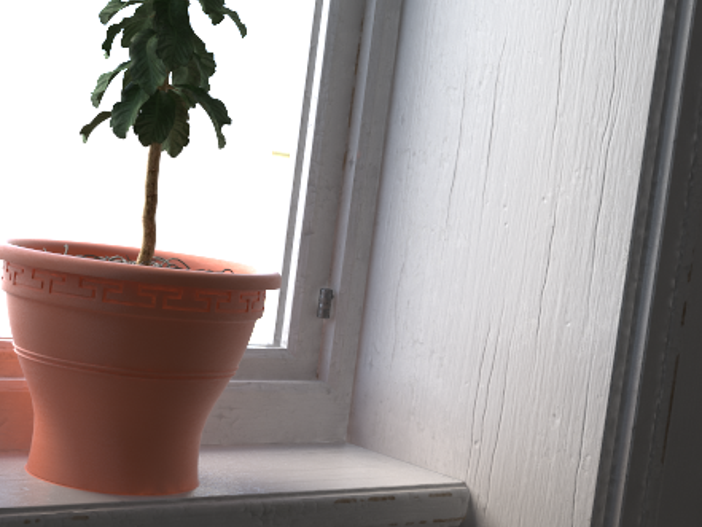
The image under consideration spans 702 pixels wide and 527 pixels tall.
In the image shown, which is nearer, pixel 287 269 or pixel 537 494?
pixel 537 494

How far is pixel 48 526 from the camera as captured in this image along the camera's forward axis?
116 cm

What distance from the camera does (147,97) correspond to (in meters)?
1.25

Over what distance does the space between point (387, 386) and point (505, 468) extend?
20 centimetres

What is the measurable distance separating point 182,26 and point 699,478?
0.68 m

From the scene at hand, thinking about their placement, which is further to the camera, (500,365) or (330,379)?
(330,379)

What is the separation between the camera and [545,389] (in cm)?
142

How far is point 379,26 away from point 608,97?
0.33 m

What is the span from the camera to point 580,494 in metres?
1.37

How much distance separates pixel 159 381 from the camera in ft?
3.99

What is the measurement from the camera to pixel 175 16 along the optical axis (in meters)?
1.27

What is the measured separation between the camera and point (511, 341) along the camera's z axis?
4.77ft

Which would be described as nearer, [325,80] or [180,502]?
[180,502]

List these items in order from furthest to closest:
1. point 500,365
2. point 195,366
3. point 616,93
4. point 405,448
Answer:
1. point 405,448
2. point 500,365
3. point 616,93
4. point 195,366

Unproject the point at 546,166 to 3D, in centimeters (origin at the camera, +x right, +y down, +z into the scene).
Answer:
(20, -10, 143)

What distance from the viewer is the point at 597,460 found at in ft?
4.47

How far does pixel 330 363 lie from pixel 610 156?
1.41 feet

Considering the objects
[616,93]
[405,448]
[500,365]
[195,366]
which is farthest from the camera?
[405,448]

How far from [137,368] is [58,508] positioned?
13 cm

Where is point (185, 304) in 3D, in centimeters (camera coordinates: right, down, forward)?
(-14, 4, 120)

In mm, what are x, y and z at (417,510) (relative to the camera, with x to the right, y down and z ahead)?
(68, 252, 1437)

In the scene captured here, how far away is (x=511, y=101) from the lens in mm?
1476

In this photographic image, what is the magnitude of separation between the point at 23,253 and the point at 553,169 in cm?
54
